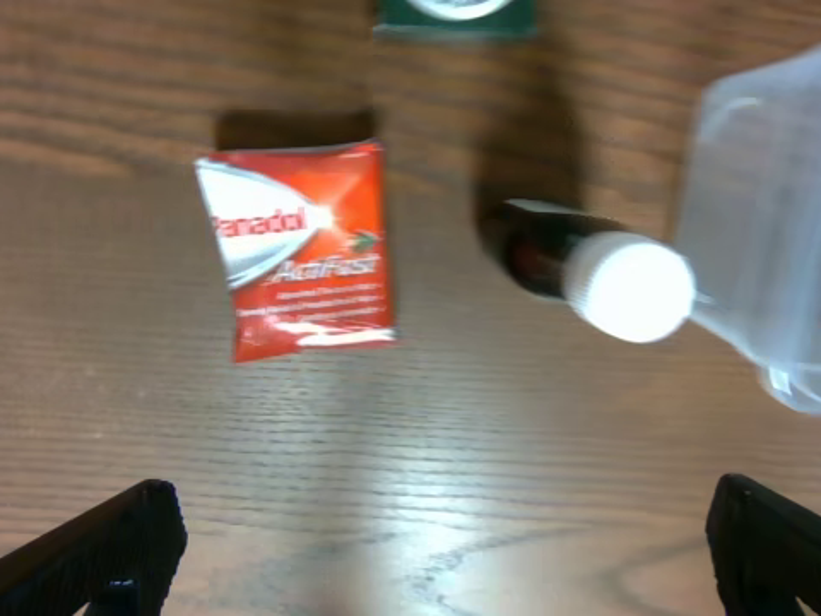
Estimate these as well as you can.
Could you estimate how far the container at (813, 120) is from the camera? A rough figure will do. Say it as you would aloud.
Seven inches.
Within 1 inch, is the end effector aimed at the bottle at (570, 255)? Write 1 for yes and 0 for no.
0
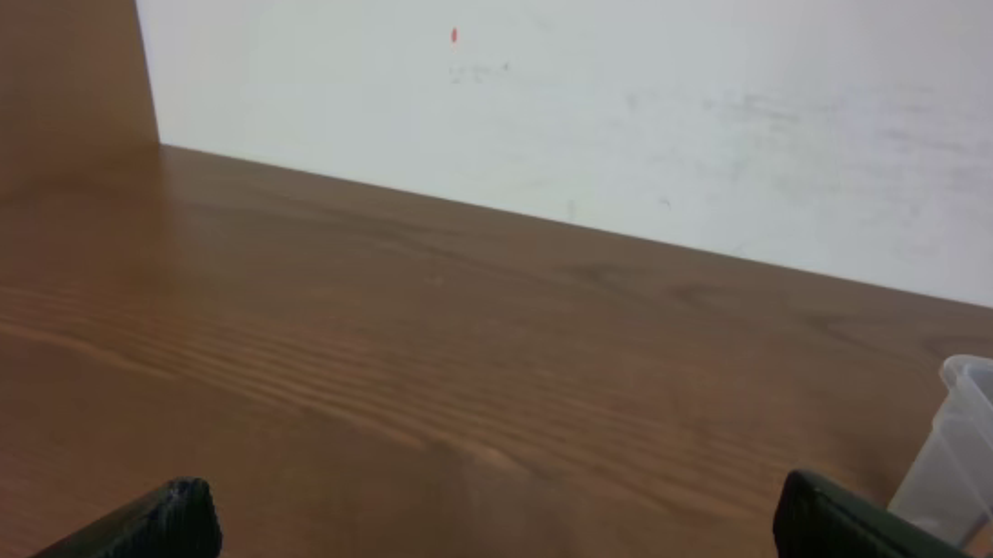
Could you estimate how far the container at (977, 495) is from the camera? A rough figure will do. Say it as you would aloud.
Nine inches.
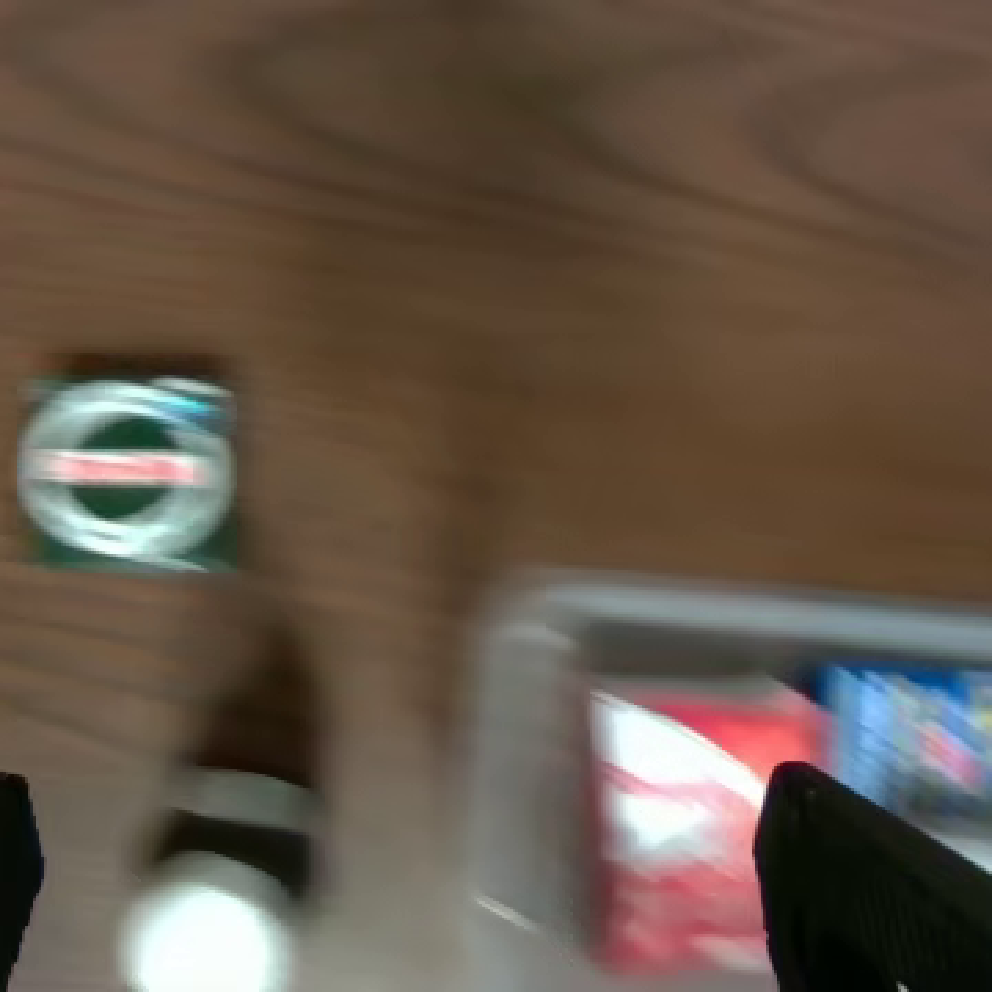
Could you estimate how far the container at (580, 624) is from the camera? A rough figure will do. Say it as you would aloud.
Thirteen inches.
